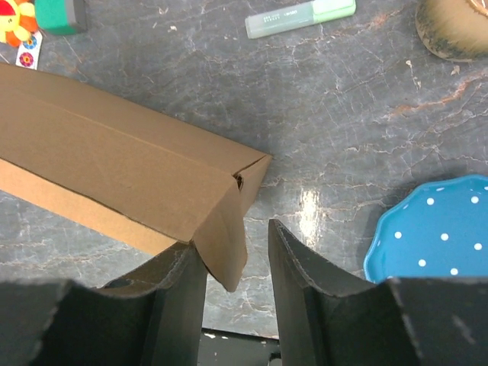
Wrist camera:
The camera depth at the flower toy located at <17, 13> is 13.8 inches.
In the left-right direction, the flower toy located at <17, 13> is displaced from the claw by 10.3 inches to the left.
The lateral shift required before the jaws line up with the green highlighter located at <300, 15> is 2.6 inches to the right.
